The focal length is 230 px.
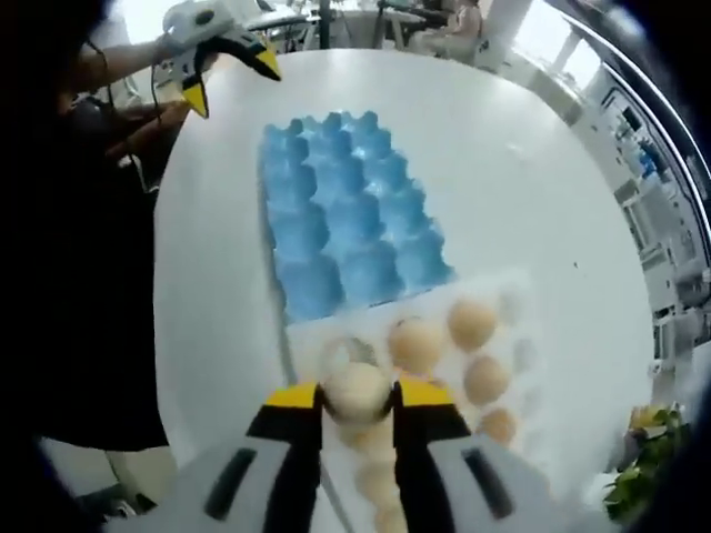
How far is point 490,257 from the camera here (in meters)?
0.233

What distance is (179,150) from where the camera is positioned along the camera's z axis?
25.1 cm

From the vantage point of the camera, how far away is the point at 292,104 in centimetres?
29.3

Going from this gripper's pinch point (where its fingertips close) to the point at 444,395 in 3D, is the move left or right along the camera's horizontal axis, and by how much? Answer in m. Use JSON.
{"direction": "right", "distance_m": 0.027}

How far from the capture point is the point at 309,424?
0.071m

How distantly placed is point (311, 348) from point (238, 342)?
0.255 feet

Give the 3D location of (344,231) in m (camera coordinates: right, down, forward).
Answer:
(-0.011, -0.035, 0.195)

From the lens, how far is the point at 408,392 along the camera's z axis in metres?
0.092

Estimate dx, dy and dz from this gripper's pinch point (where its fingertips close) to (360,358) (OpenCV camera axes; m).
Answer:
(-0.010, 0.006, 0.033)

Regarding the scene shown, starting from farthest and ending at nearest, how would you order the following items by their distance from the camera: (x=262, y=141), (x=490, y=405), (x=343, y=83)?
(x=343, y=83) → (x=262, y=141) → (x=490, y=405)

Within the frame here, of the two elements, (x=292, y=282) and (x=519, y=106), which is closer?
(x=292, y=282)

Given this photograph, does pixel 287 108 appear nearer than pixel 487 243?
No

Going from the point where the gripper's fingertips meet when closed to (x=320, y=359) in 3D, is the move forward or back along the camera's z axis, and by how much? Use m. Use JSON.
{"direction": "forward", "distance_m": 0.031}

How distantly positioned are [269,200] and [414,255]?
13.8 centimetres

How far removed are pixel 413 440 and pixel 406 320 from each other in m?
0.108

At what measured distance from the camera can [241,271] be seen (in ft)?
0.668

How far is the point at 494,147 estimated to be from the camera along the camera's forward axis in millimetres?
308

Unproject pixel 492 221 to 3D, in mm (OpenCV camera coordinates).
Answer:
(166, -65, 251)

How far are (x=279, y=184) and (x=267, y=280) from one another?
92 millimetres

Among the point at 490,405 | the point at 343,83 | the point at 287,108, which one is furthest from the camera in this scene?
the point at 343,83

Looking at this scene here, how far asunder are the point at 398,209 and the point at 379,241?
0.148 ft

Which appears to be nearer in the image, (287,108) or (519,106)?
(287,108)

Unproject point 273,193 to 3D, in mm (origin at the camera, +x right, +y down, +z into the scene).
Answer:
(-78, -74, 197)

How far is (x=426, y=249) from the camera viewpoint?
0.201 metres

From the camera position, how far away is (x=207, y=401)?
16.1cm

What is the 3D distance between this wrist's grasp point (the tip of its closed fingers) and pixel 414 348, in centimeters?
3.9

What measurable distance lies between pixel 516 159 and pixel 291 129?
1.208ft
